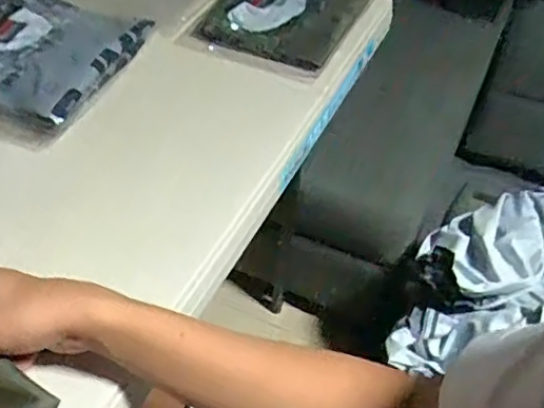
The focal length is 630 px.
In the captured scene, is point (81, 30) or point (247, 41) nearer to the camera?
point (81, 30)

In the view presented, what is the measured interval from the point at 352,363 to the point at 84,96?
421mm

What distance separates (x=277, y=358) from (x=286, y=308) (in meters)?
0.97

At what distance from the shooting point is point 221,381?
1.367 feet

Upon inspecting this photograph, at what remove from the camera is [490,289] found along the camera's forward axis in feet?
3.14

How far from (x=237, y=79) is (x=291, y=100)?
2.86 inches

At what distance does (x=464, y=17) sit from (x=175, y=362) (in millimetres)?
983

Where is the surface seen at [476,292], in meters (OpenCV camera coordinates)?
(0.314, 0.138, 0.963)

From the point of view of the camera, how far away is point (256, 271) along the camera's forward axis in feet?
4.41

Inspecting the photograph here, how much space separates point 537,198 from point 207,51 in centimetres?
64.4

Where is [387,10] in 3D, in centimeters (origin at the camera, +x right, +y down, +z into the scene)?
(16.8, -28.1, 94.7)

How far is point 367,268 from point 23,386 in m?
0.88

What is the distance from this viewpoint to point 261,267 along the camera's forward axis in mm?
1316

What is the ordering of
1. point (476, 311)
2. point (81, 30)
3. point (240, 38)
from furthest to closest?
point (476, 311) > point (240, 38) > point (81, 30)

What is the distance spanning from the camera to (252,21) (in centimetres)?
80.1

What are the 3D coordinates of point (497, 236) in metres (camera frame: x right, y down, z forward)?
(0.371, 0.055, 1.040)

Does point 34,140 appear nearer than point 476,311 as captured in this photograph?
Yes

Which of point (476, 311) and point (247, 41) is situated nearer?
point (247, 41)

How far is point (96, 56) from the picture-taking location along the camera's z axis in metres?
0.69

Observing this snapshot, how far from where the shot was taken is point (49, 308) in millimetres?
412

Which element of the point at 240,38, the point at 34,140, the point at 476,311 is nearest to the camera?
the point at 34,140

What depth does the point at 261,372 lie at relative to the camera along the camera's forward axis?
0.42m

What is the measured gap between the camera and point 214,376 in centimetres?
41.7
